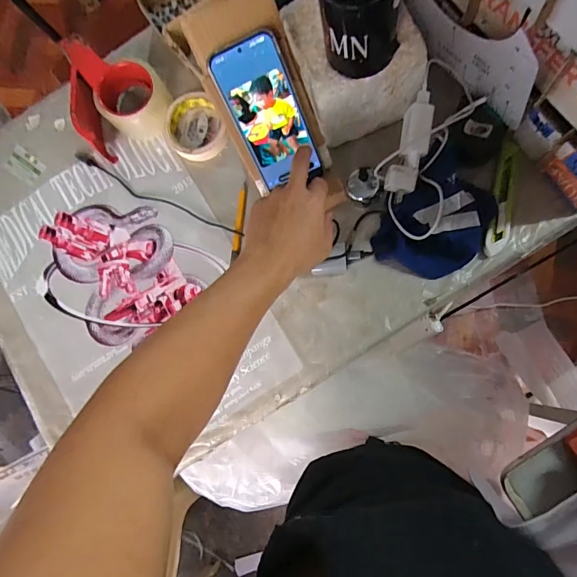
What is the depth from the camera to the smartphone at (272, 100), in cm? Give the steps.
Opposite edges: (255, 33), (311, 178)
Actual span parallel to the image plane: about 18.2 cm
Apparent span = sqrt((311 - 255)^2 + (178 - 33)^2) = 155 px
Focal length: about 410 px
Distance = focal length * actual span / apparent span = 410 * 18.2 / 155 = 48.1 cm
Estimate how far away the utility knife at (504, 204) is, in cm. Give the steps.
Opposite edges: (511, 138), (493, 256)
Actual span parallel to the image plane: about 15.5 cm
Apparent span = sqrt((511 - 493)^2 + (256 - 138)^2) = 119 px
Distance = focal length * actual span / apparent span = 410 * 15.5 / 119 = 53.4 cm
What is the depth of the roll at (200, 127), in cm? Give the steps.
Opposite edges: (197, 92), (197, 163)
Actual span parallel to the image plane: about 10.4 cm
Apparent span = 163 - 92 = 71 px
Distance = focal length * actual span / apparent span = 410 * 10.4 / 71 = 60.1 cm
